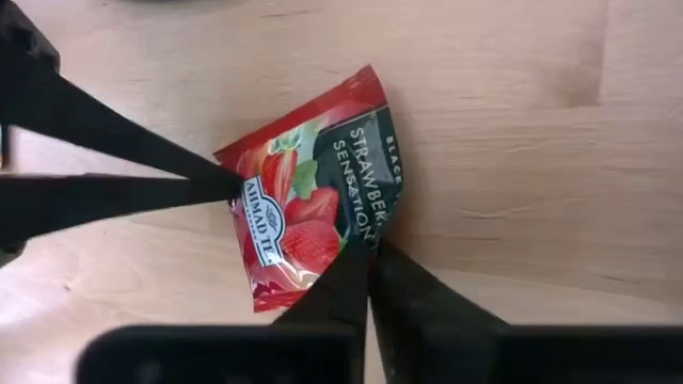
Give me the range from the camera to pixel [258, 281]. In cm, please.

I'd say 13.0 centimeters.

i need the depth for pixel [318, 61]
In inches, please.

4.6 inches from the camera.

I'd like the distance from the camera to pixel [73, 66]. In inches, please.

Somewhere near 7.2 inches.

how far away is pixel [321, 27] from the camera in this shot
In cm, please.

I'd say 11.5 centimeters.

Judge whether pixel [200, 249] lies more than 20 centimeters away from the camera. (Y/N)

N

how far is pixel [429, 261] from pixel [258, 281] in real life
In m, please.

0.064 meters

